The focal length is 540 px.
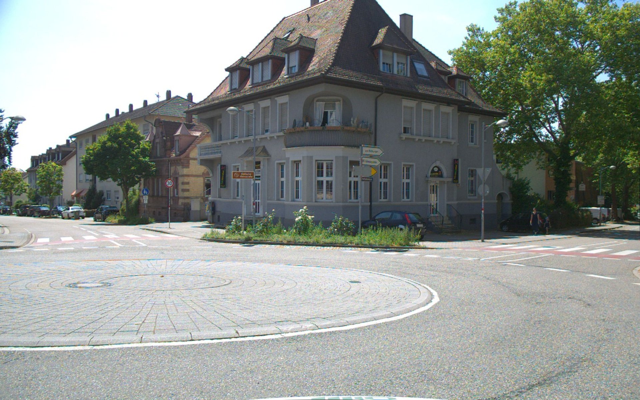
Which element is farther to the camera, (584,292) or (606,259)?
(606,259)

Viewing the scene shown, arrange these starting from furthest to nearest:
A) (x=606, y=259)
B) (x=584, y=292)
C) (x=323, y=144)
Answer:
(x=323, y=144), (x=606, y=259), (x=584, y=292)

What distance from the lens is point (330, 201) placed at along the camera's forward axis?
29.7 meters

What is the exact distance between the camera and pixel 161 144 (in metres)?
51.6

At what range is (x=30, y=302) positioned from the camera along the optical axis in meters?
7.71

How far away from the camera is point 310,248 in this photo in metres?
20.5

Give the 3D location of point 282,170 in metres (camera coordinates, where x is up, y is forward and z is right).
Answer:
(1.54, 33.49, -2.67)

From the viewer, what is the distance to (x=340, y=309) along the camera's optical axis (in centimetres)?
740

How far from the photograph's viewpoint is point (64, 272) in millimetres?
11403

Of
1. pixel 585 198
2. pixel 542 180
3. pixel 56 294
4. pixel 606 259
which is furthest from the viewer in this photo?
pixel 585 198

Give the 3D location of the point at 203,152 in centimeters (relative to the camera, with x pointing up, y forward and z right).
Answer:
(328, 4150, -938)

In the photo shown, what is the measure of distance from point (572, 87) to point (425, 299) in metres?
40.2

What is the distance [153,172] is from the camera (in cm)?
5037

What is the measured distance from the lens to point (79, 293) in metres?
8.59

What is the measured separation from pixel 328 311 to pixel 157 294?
10.2ft

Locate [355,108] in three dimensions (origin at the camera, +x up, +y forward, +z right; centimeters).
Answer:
(482, 3090, 171)

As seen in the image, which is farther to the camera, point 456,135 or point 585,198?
point 585,198

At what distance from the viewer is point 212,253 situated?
17668mm

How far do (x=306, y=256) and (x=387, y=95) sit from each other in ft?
57.7

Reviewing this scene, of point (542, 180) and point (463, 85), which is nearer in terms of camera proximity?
point (463, 85)

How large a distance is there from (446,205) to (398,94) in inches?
316

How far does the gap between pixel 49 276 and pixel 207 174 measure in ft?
128

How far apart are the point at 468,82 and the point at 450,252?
31.3 metres
